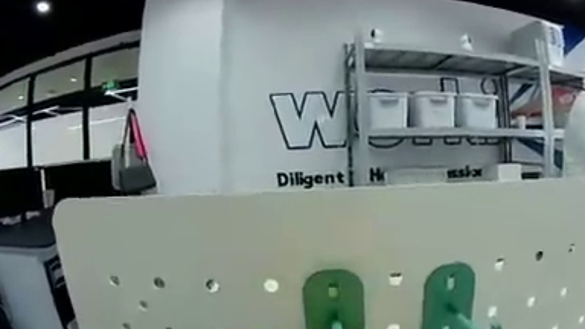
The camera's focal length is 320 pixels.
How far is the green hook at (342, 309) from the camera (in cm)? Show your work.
True size: about 2.4 cm
Endpoints: (305, 312), (363, 308)
Size in pixels = sqrt((363 - 305)^2 + (312 - 308)^2) = 58 px
Distance = focal length * true size / size in pixels = 320 * 2.4 / 58 = 13.2 cm
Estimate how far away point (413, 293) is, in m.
0.131
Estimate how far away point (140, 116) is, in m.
2.130
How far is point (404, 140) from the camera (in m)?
2.581
